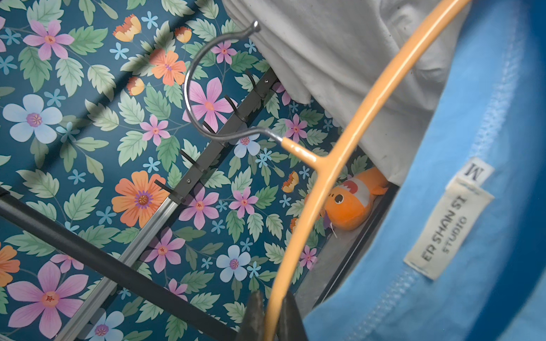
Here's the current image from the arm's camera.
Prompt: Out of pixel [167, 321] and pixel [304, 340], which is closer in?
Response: pixel [304, 340]

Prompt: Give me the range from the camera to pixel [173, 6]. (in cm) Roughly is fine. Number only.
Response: 54

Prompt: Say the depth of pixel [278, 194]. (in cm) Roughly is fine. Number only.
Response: 63

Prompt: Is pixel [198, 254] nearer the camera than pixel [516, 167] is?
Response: no

